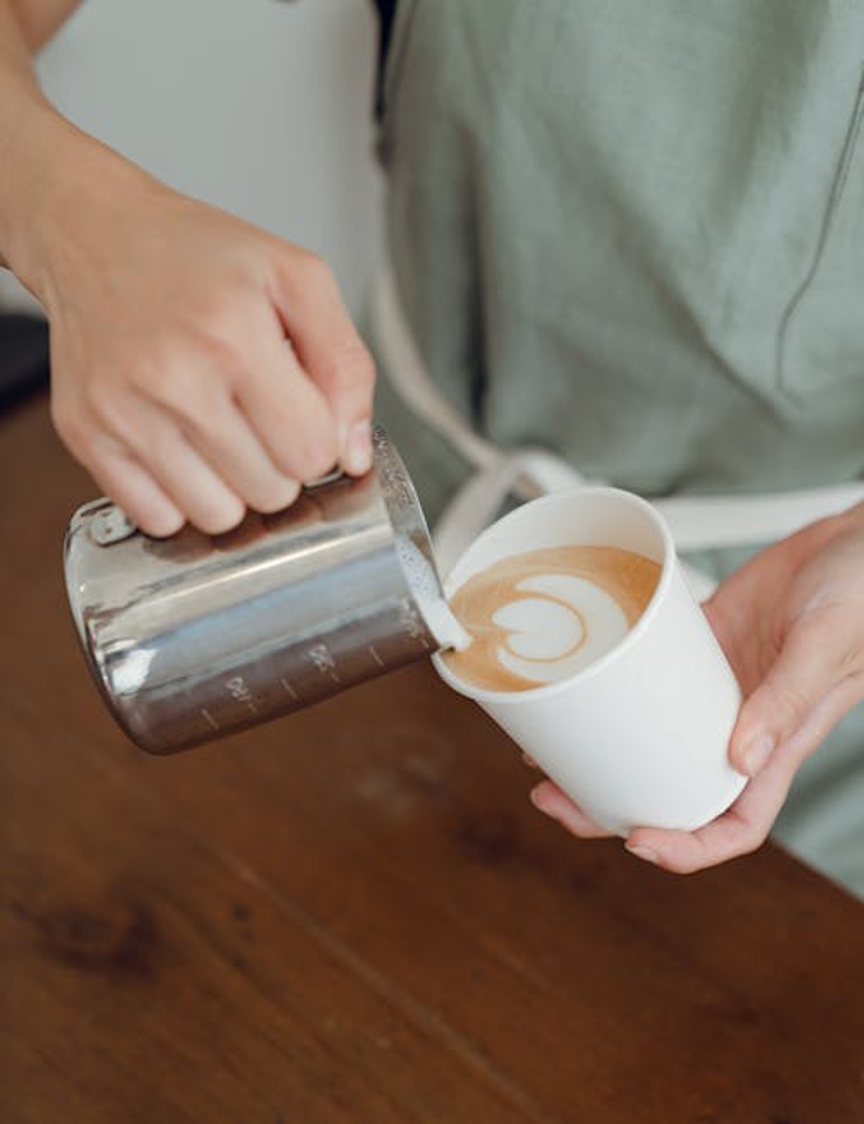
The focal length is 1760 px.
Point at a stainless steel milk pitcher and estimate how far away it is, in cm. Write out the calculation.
Location: (256, 605)
Edge pixels: (83, 646), (432, 563)
Apparent span = sqrt((432 - 83)^2 + (646 - 563)^2) = 359 px
Physical span ≈ 10.0 cm
Distance from the camera = focal length * physical span / apparent span = 1760 * 10.0 / 359 = 49.0 cm
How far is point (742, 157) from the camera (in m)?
0.62
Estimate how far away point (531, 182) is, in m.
0.66
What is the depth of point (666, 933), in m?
0.61
